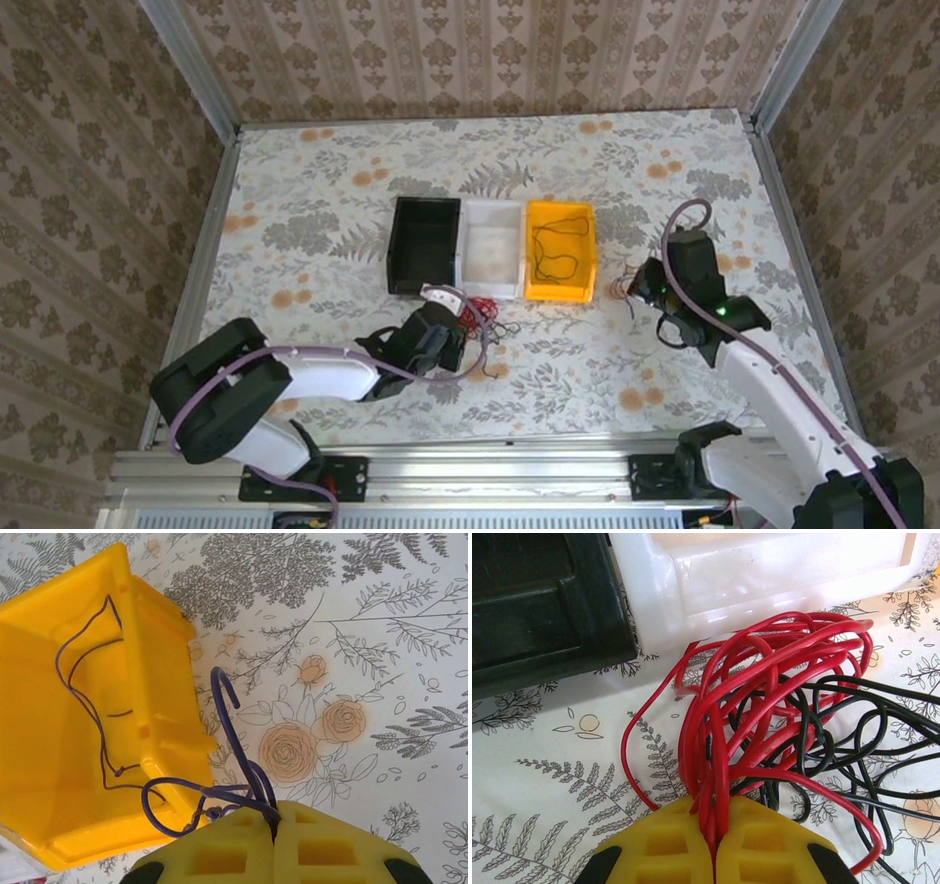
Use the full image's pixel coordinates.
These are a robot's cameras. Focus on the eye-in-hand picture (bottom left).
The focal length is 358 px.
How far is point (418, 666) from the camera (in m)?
0.21
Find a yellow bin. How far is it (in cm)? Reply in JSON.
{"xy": [161, 702], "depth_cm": 20.1}
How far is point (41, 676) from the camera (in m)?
0.26
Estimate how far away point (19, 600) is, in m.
0.24
